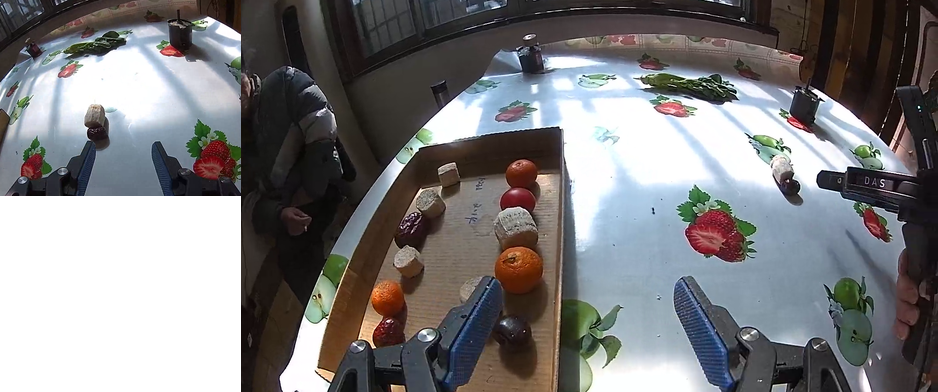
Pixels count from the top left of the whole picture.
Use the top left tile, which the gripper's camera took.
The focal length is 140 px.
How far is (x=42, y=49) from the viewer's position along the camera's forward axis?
0.593 metres

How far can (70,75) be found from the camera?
0.326 meters

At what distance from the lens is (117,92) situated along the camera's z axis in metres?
0.244

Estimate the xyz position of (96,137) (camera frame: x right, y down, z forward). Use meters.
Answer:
(-0.032, 0.053, 0.182)

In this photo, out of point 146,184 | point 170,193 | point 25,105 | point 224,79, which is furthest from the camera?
point 25,105

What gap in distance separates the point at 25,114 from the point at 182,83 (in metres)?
0.339

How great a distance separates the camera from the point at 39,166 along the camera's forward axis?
6.92 inches

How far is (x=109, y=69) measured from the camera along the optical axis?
0.979 ft

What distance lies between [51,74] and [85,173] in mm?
356

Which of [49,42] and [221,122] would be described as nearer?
[221,122]

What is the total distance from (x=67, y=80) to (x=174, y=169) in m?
0.301

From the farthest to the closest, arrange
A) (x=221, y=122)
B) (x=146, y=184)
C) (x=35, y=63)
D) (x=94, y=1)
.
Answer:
(x=94, y=1) → (x=35, y=63) → (x=221, y=122) → (x=146, y=184)

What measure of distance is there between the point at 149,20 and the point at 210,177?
531 millimetres

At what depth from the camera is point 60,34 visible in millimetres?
583

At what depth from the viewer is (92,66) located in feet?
1.071

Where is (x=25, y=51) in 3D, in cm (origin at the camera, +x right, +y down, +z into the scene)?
(-45.6, -23.4, 54.3)

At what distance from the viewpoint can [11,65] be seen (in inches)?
52.67

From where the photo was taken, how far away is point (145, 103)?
0.211 meters

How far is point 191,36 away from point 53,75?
368mm

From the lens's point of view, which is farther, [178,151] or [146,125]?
[146,125]

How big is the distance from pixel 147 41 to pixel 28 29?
4.534 ft

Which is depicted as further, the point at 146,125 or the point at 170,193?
the point at 146,125

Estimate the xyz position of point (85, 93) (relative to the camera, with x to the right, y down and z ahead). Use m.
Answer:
(-0.067, -0.009, 0.263)
